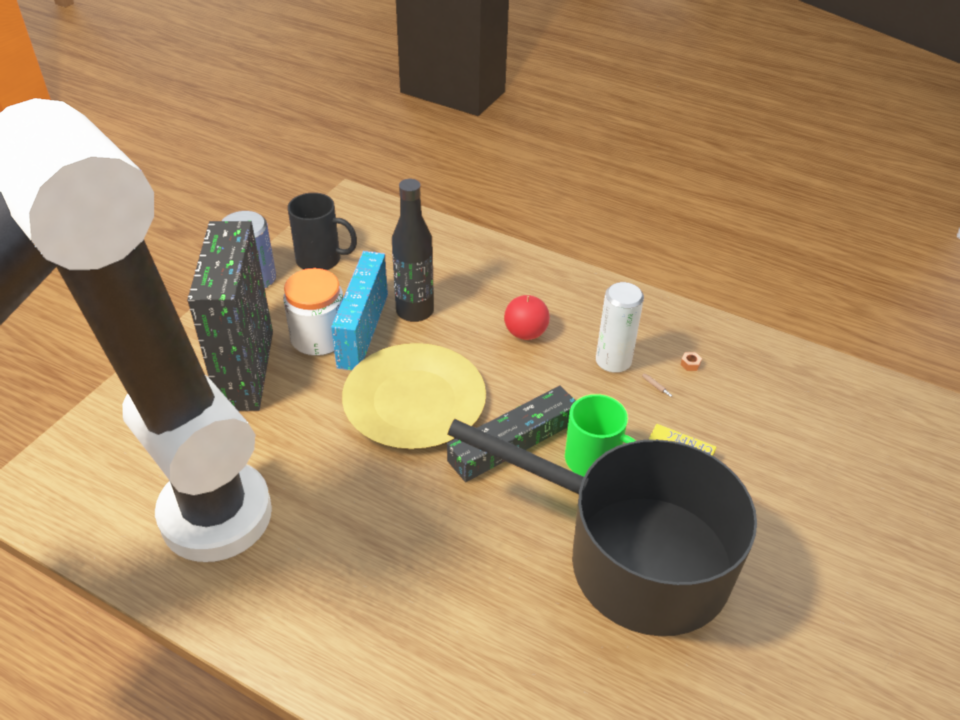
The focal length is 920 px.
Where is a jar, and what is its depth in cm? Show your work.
Location: (312, 309)
Endpoints: (313, 269), (313, 354)
Size in pixels = 354 - 269 = 85 px
True size ≈ 12.4 cm
Distance from the camera = focal length × true size / size in pixels = 920 × 12.4 / 85 = 134.2 cm
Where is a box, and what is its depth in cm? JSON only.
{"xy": [360, 311], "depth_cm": 131.0}
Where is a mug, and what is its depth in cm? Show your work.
Location: (596, 422)
Endpoints: (565, 448), (624, 408)
Size in pixels = √((624 - 565)² + (448 - 408)²) = 71 px
True size ≈ 9.2 cm
Distance from the camera = focal length × true size / size in pixels = 920 × 9.2 / 71 = 119.2 cm
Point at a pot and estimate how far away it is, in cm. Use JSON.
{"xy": [649, 529], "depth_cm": 115.1}
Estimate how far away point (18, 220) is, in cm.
73.5
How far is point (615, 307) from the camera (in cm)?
126.1
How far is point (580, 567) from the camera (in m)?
1.071
